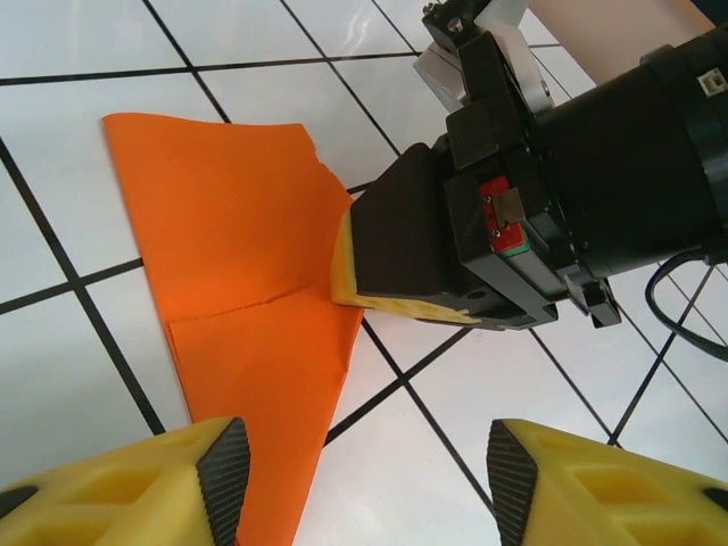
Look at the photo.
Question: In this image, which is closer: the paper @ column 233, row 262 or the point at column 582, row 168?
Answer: The point at column 582, row 168

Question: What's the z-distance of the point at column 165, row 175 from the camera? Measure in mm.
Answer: Approximately 205 millimeters

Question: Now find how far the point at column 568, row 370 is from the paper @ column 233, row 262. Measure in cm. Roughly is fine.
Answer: Approximately 20 centimeters

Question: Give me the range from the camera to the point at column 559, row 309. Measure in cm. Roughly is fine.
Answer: Approximately 29 centimeters

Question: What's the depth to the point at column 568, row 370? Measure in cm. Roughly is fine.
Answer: Approximately 27 centimeters

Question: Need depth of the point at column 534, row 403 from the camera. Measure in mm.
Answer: Approximately 243 millimeters

